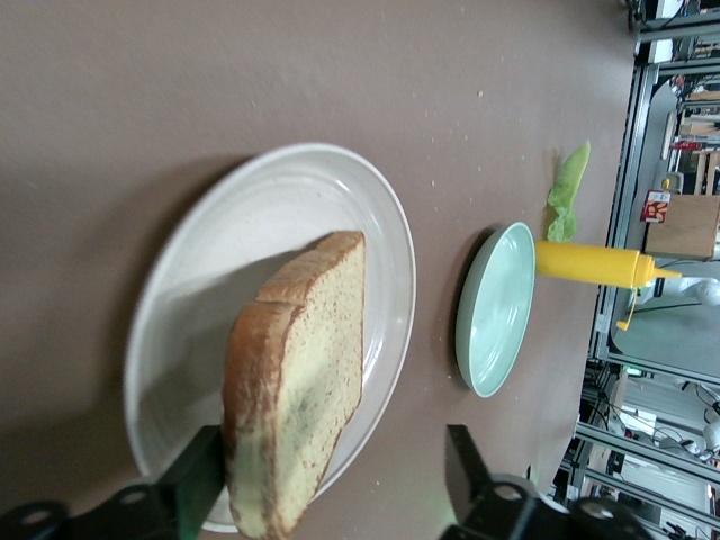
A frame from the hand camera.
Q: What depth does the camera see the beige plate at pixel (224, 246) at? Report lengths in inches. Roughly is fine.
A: 7
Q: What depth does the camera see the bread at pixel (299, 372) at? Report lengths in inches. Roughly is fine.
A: 6
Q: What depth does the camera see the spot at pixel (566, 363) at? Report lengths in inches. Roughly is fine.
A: 42
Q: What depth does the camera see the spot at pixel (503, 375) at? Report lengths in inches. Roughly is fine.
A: 21
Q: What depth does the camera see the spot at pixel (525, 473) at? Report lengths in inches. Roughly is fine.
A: 35
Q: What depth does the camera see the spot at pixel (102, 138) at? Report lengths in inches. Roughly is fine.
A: 6
